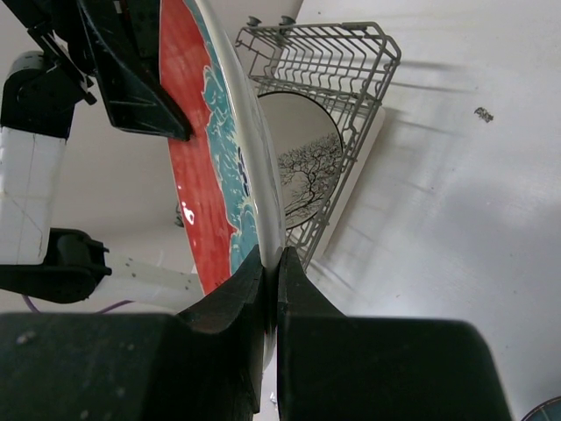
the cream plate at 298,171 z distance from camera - 53.7 centimeters
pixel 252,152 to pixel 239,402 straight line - 6.9 centimeters
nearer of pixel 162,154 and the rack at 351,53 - The rack at 351,53
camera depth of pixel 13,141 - 33.6 centimeters
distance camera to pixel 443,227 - 46.7 centimeters
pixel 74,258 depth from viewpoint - 45.7 centimeters
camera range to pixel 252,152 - 10.8 centimeters
